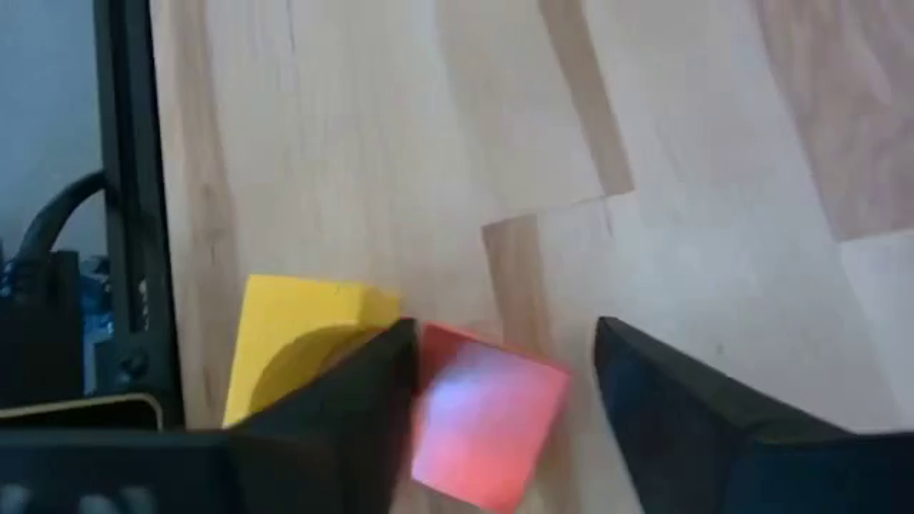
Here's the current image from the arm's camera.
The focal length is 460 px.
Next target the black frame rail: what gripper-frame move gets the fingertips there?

0.121 m left, 0.017 m up, 0.050 m forward.

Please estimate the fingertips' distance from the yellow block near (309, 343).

0.046 m.

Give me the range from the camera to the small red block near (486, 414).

0.099 m.

